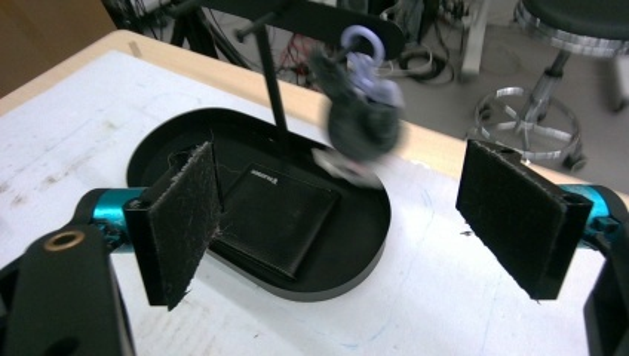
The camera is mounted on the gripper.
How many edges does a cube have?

Twelve

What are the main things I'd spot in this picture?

Gripper jaws, black tray, dark wallet-like item, blurry grey object, table, stool, cables

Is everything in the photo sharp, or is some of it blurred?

The grey hanging object is blurred; most else is fairly clear

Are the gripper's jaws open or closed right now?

Open

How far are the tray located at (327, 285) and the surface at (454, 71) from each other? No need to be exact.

59 inches

